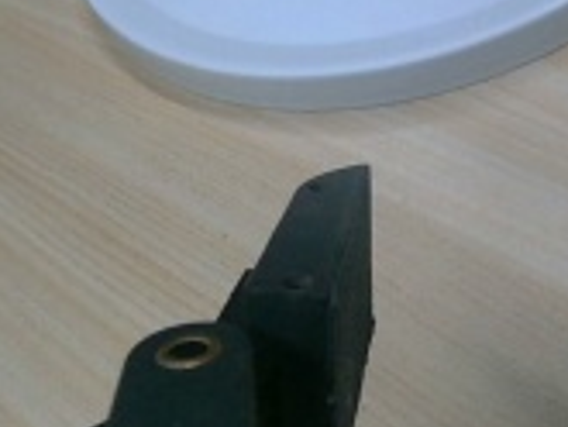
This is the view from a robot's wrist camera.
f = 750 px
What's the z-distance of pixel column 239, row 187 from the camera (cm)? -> 18.7 cm.
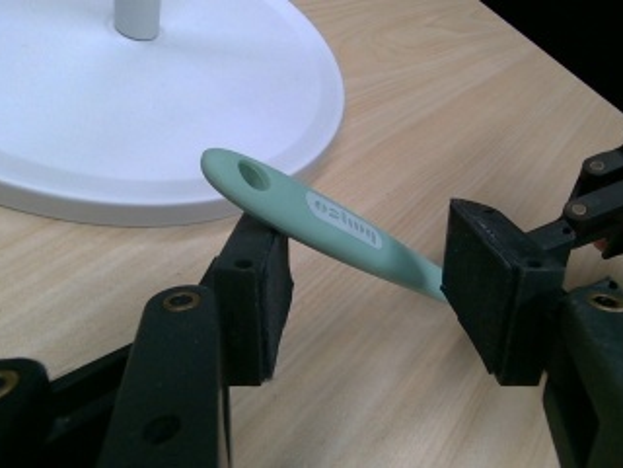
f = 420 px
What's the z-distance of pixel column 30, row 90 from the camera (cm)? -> 16.1 cm.
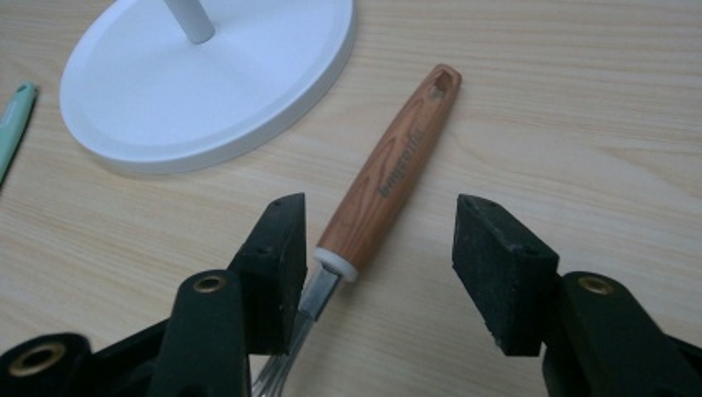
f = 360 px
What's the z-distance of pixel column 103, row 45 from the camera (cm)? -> 26.0 cm.
